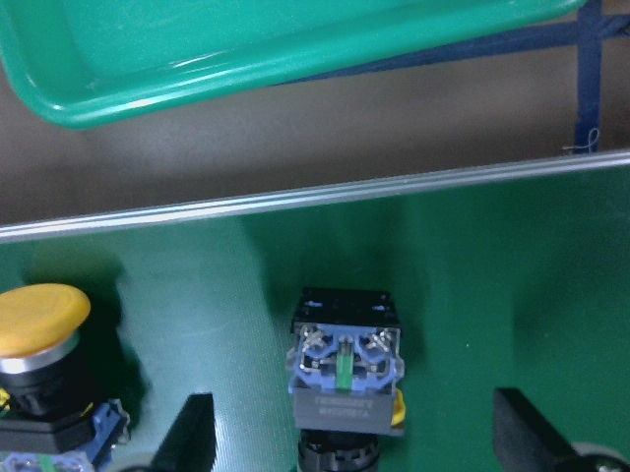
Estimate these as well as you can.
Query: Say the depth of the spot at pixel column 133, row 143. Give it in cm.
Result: Its depth is about 22.4 cm.
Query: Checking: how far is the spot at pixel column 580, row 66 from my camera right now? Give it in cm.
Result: It's 20.0 cm away.
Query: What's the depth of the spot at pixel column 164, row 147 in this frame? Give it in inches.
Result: 8.8 in.
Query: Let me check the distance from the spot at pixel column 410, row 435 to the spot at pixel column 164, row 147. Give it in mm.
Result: 170 mm
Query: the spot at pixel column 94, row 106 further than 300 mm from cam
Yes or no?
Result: No.
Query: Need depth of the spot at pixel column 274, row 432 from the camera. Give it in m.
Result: About 0.183 m from the camera.
